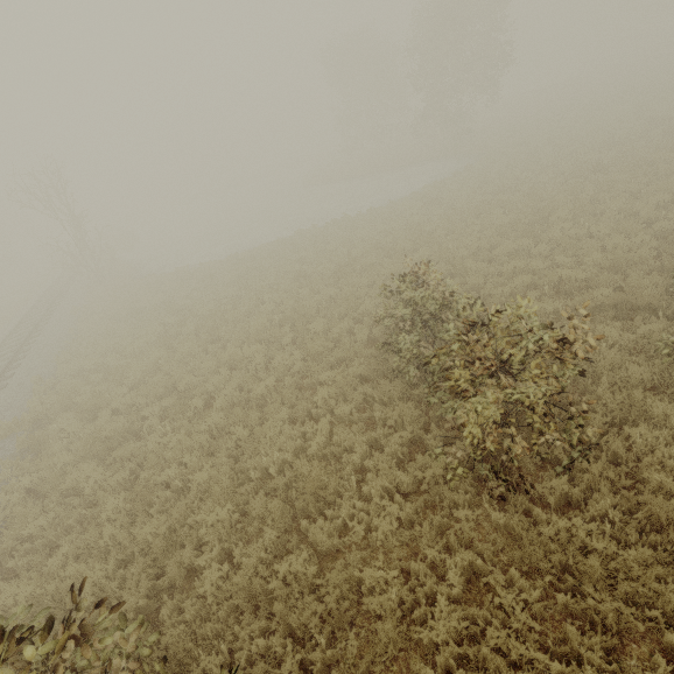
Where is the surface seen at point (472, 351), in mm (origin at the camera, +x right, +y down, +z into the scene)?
(1955, 212, 5443)

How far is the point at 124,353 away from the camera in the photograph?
13.8 m

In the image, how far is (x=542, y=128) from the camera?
2721 centimetres

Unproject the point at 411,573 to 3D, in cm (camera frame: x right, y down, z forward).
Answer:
(100, 320, 508)

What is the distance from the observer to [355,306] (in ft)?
38.9

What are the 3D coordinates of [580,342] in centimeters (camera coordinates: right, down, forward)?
(314, 7, 492)

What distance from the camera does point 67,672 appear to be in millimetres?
3594

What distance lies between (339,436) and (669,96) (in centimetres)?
3149

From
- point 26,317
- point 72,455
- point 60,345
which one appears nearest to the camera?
point 72,455

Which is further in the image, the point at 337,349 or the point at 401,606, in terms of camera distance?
the point at 337,349

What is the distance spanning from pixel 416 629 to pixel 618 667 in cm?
196

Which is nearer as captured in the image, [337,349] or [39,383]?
[337,349]

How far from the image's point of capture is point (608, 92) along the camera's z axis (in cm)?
3301

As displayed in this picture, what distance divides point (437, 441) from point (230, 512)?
3.74 meters

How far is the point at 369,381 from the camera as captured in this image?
909 centimetres

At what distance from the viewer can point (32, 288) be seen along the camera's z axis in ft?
108

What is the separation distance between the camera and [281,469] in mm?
7324

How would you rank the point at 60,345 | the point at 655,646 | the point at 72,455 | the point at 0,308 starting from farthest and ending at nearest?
the point at 0,308
the point at 60,345
the point at 72,455
the point at 655,646

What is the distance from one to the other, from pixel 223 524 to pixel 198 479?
4.27ft

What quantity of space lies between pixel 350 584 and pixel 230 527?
2.30 metres

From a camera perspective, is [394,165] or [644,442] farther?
[394,165]
